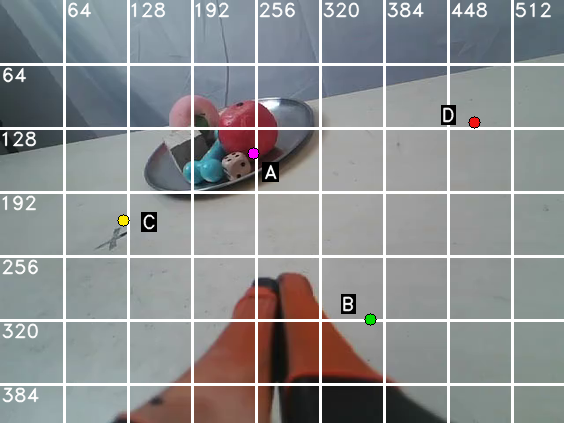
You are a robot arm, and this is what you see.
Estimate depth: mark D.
Roughly 0.499 meters.
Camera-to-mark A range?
It's about 0.570 meters away.
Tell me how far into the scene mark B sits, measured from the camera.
It's 0.324 meters away.
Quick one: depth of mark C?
Roughly 0.568 meters.
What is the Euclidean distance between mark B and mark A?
0.303 meters
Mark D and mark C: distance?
~0.446 meters
